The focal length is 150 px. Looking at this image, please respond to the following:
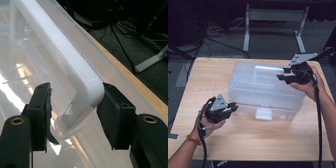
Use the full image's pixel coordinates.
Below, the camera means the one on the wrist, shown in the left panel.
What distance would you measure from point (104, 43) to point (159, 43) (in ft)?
2.079

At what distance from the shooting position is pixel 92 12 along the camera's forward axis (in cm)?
166.1

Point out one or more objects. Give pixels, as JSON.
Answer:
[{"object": "handle", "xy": [64, 59]}]

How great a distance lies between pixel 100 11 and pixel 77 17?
0.258 metres

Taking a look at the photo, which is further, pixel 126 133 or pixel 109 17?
pixel 109 17

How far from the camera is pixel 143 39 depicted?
1781mm

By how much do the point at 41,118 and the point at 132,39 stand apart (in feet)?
5.986

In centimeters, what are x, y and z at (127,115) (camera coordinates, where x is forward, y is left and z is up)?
(7.7, -2.1, -1.5)

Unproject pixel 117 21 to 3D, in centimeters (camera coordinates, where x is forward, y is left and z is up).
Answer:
(182.5, -38.4, 72.4)

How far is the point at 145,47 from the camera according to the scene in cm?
172.0

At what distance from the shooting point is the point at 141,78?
1445mm

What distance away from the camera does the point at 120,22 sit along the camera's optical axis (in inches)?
72.54

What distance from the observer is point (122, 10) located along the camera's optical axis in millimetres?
1758

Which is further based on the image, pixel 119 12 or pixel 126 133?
pixel 119 12

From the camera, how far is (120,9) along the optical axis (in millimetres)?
1719

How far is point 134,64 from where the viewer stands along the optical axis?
1517mm

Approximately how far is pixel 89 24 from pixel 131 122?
5.648 feet
